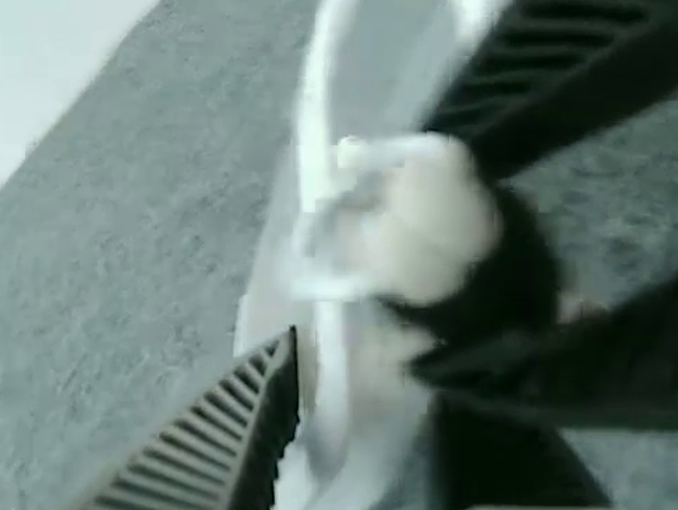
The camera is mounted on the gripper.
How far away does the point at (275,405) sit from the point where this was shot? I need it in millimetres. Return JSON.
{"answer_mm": 112}
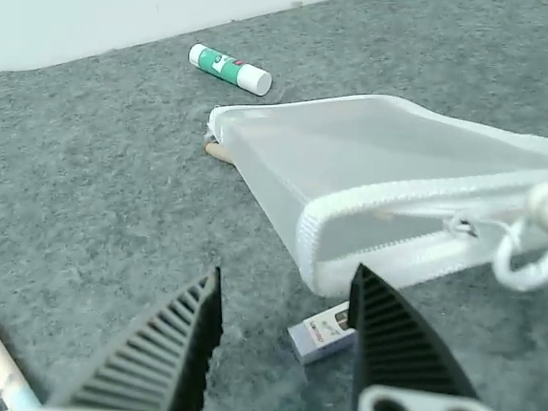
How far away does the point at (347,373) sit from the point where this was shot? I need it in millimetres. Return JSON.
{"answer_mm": 206}
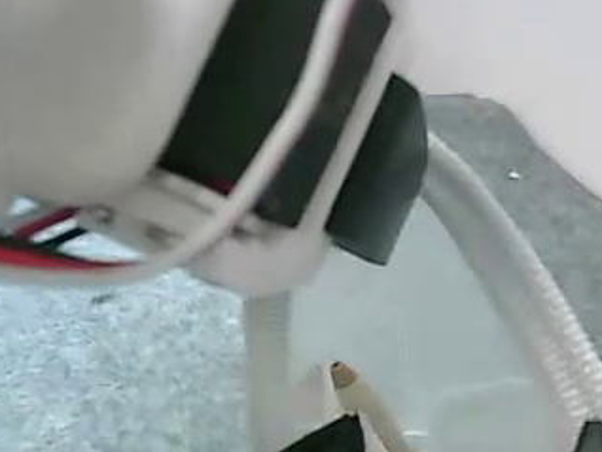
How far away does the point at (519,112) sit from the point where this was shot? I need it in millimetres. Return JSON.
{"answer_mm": 724}
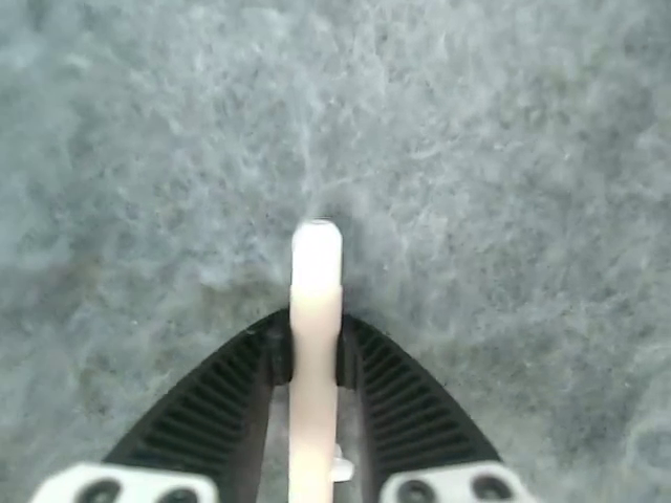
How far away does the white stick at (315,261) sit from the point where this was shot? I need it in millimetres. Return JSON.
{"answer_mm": 119}
